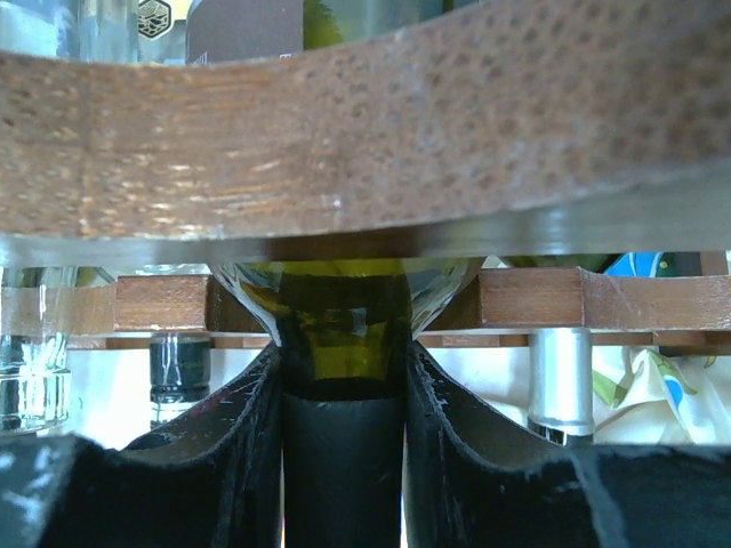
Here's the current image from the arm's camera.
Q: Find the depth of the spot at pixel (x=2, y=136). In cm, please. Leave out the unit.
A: 3.8
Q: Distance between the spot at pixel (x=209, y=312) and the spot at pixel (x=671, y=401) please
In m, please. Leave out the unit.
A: 0.212
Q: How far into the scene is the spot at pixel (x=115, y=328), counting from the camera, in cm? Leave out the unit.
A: 13.1
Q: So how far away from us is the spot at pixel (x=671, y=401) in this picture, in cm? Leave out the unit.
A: 22.6
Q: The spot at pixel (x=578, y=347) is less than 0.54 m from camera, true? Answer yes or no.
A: Yes.
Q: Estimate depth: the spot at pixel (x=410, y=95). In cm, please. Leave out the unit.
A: 3.7
